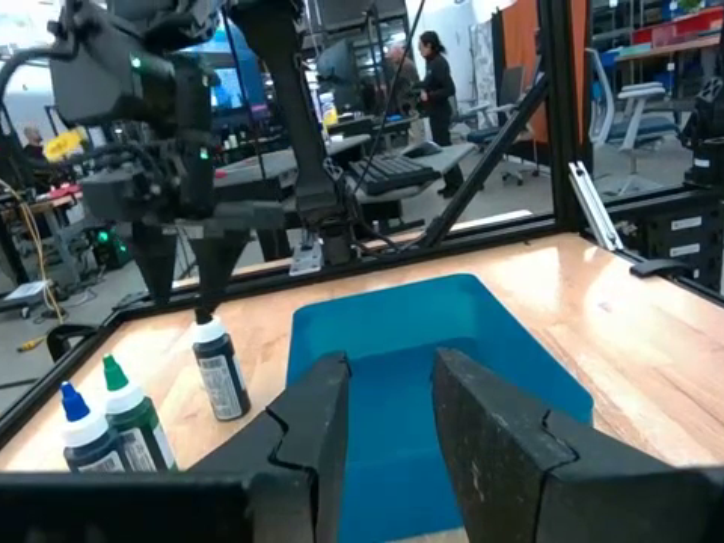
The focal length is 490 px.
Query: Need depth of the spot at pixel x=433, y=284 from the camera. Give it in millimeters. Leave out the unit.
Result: 496
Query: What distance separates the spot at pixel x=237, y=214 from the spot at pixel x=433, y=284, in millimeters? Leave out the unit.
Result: 219
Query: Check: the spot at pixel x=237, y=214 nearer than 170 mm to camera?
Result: No
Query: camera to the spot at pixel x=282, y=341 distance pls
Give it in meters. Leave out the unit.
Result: 0.58
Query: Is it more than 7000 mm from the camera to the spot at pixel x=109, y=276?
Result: No
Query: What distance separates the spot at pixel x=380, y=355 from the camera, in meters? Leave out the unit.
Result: 0.51
